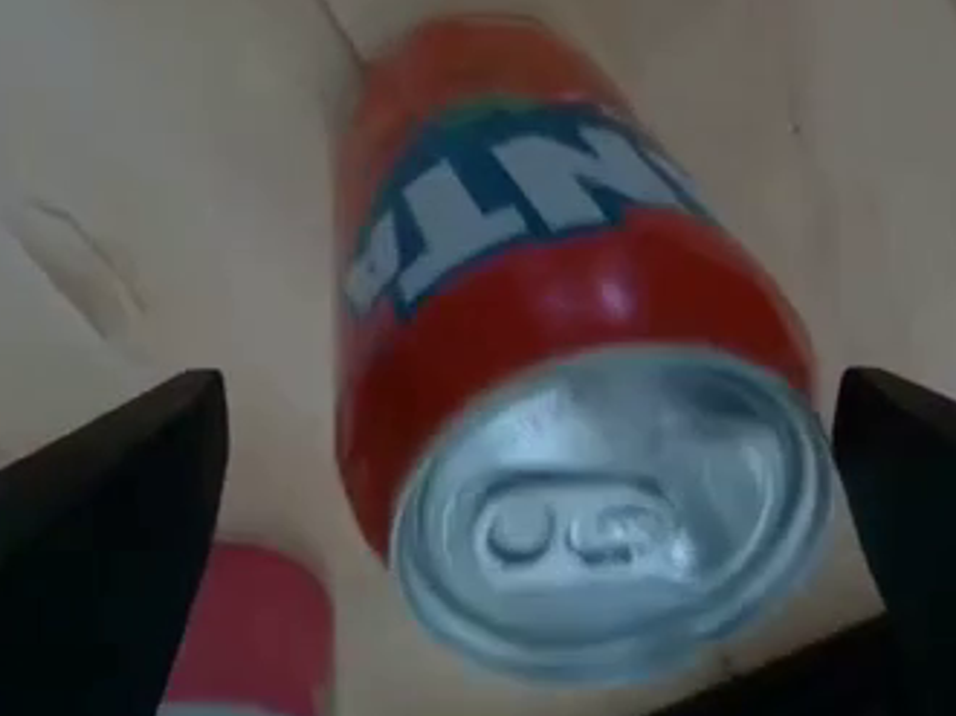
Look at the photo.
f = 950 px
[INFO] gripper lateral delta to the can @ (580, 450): 0.7 centimetres right
